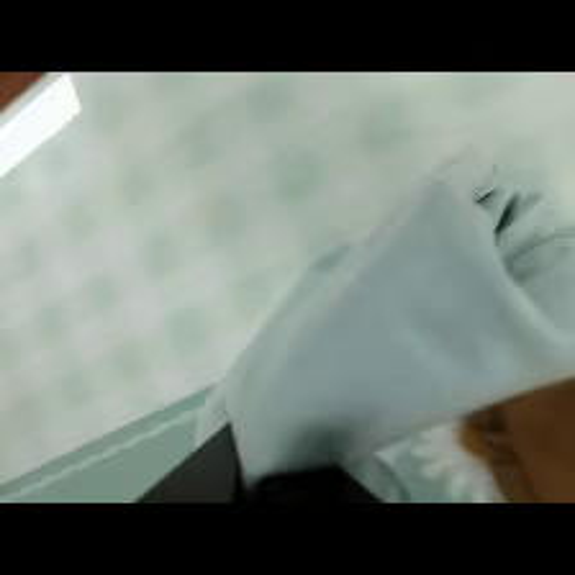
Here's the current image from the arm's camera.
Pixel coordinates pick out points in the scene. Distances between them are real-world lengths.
The vector from the spot at pixel (373,219) to the spot at pixel (273,119) has a length of 5.0 inches.
The estimated distance from the spot at pixel (337,147) to the spot at pixel (60,224) is 12.0 inches.
From the lens, the spot at pixel (124,296) is about 23.7 inches away.
The camera sees the spot at pixel (60,224) at a depth of 24.6 inches.
Looking at the spot at pixel (337,147) and the spot at pixel (180,391), the camera sits closer to the spot at pixel (337,147).
Measured from the camera, the spot at pixel (273,119) is 20.4 inches away.
